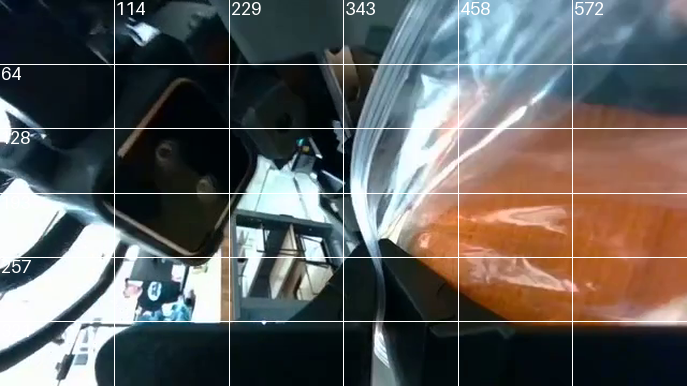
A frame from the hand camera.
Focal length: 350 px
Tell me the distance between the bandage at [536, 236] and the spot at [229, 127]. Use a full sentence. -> The distance separating the bandage at [536, 236] and the spot at [229, 127] is roughly 9.6 centimeters.
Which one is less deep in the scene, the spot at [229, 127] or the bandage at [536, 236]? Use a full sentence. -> Of the spot at [229, 127] and the bandage at [536, 236], the one in front from the camera's view is the bandage at [536, 236].
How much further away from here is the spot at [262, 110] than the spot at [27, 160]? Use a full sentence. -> The offset in depth of the spot at [262, 110] relative to the spot at [27, 160] is 2.8 centimeters.
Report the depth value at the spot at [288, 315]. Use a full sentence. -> The spot at [288, 315] appears at a camera distance of 134.9 centimeters.
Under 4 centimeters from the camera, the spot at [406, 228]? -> no
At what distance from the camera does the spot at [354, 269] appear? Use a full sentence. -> The spot at [354, 269] sits 8.1 centimeters from the camera.
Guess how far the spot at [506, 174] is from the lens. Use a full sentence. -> The picture puts the spot at [506, 174] at a depth of 9.2 centimeters.
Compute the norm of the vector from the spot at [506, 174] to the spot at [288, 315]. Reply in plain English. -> Straight-line distance, the spot at [506, 174] to the spot at [288, 315]: 136.9 centimeters.
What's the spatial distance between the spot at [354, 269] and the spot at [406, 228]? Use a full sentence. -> The straight-line distance between the spot at [354, 269] and the spot at [406, 228] is 2.3 centimeters.
